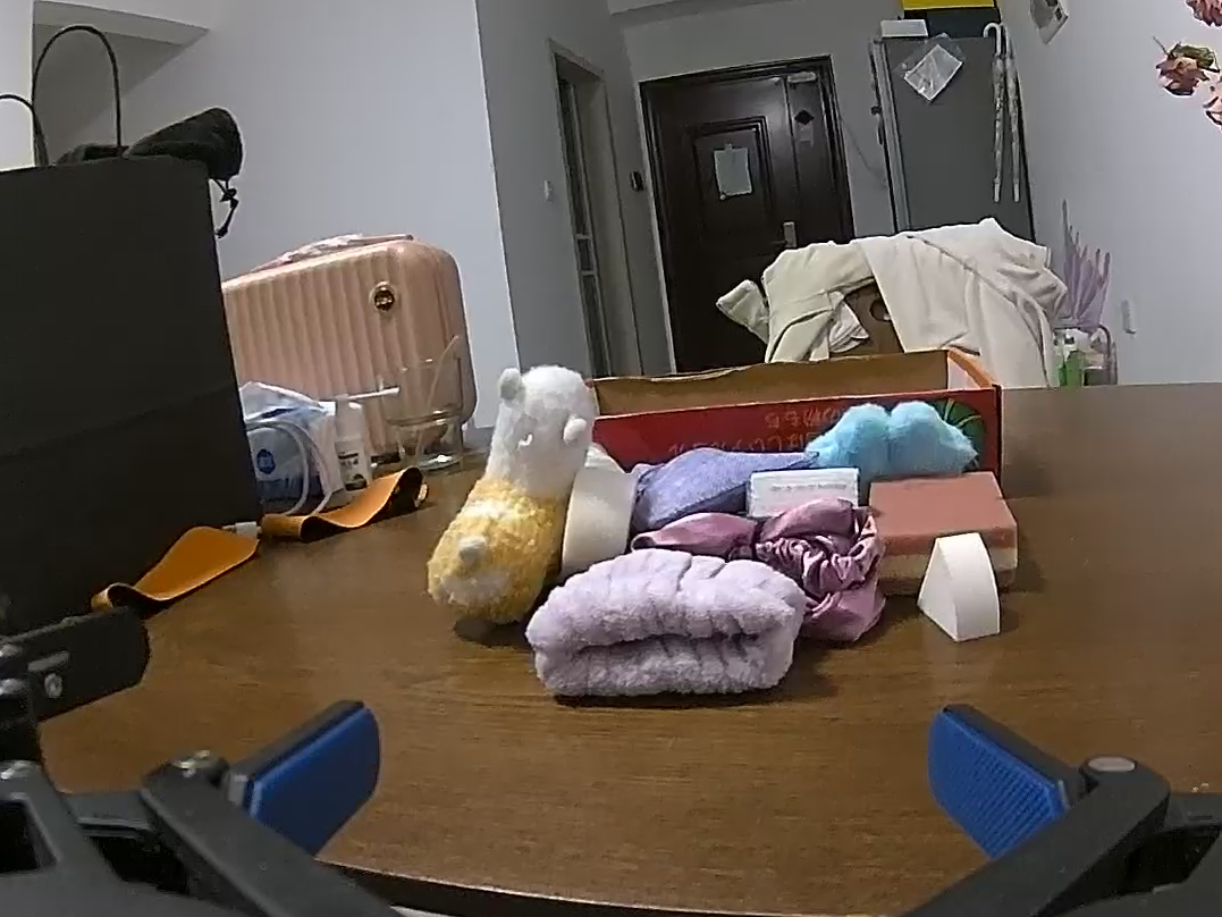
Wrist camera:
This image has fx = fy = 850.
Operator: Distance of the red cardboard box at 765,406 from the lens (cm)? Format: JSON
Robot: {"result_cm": 51.7}
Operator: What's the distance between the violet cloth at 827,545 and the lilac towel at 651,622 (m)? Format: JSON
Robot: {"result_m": 0.099}
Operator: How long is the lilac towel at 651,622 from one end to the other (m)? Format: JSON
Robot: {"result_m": 0.105}
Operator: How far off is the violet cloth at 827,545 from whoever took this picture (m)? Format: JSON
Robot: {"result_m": 0.368}
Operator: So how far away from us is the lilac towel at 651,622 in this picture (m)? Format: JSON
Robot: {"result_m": 0.311}
